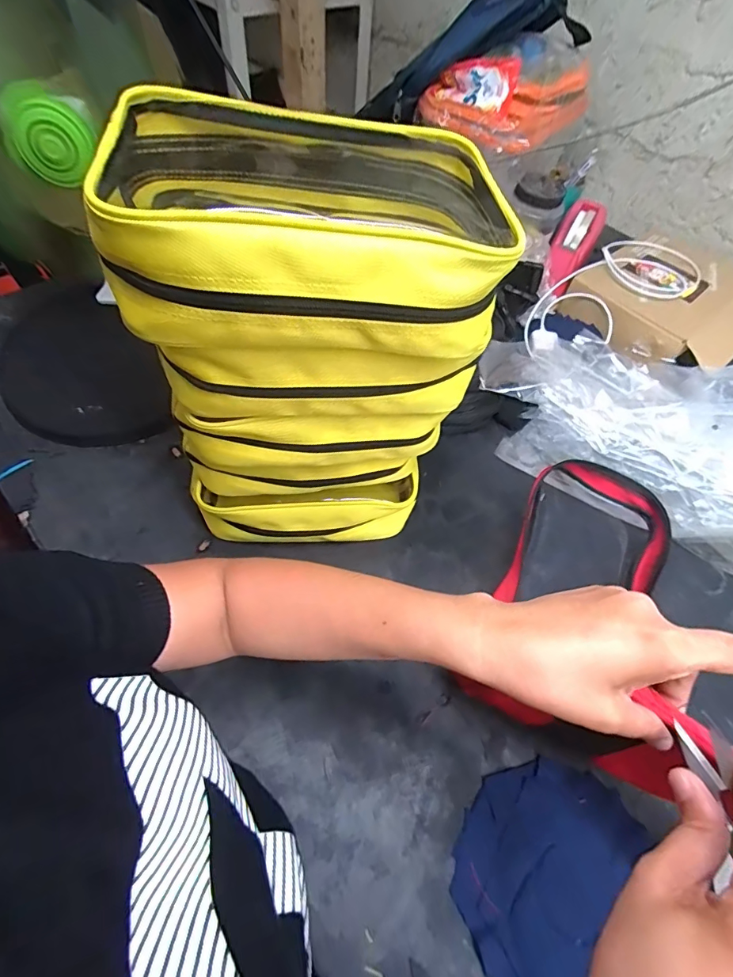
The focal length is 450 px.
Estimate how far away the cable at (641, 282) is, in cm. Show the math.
Opposite edges: (529, 352), (691, 259)
True size ≈ 31.7 cm
Apparent size = √((691 − 529)² + (352 − 259)²) = 187 px
Depth = focal length × true size ÷ apparent size = 450 × 31.7 ÷ 187 = 76.3 cm
